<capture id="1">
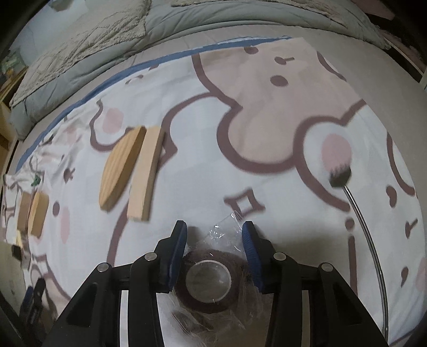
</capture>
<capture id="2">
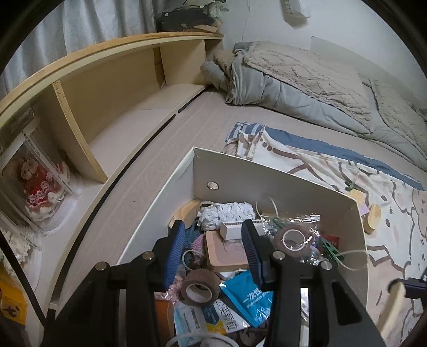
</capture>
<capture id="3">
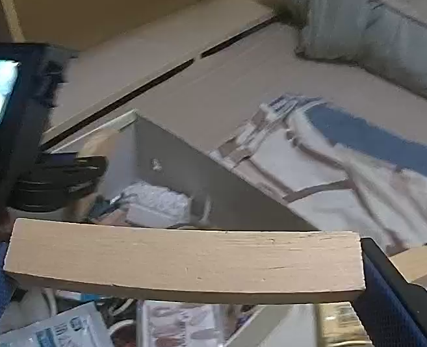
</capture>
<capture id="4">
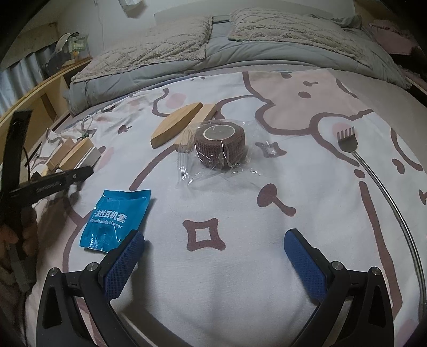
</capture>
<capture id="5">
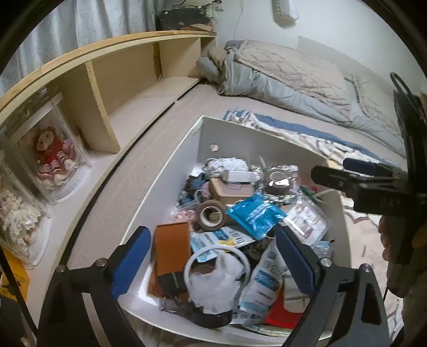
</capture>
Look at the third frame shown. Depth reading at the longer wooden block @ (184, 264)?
Seen from the camera, the longer wooden block @ (184, 264) lies at a depth of 101 mm.
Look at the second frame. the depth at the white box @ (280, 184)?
From where the picture was taken, the white box @ (280, 184) is about 211 mm away.
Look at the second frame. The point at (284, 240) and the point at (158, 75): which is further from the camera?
Seen from the camera, of the point at (284, 240) and the point at (158, 75) the further one is the point at (158, 75).
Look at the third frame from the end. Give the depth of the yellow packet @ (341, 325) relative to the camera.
The z-distance from the camera to the yellow packet @ (341, 325) is 356 mm.
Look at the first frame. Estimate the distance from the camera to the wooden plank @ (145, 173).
Measured from the camera, the wooden plank @ (145, 173) is 142 mm away.
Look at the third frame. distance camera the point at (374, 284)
The camera sees the point at (374, 284) at a depth of 96 mm.
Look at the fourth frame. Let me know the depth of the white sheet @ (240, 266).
The distance from the camera to the white sheet @ (240, 266) is 91 mm.
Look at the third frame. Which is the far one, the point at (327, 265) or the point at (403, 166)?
Of the point at (327, 265) and the point at (403, 166), the more distant from the viewpoint is the point at (403, 166).
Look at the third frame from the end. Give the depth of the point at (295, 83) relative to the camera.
As far as I can tell, the point at (295, 83) is 741 mm from the camera.
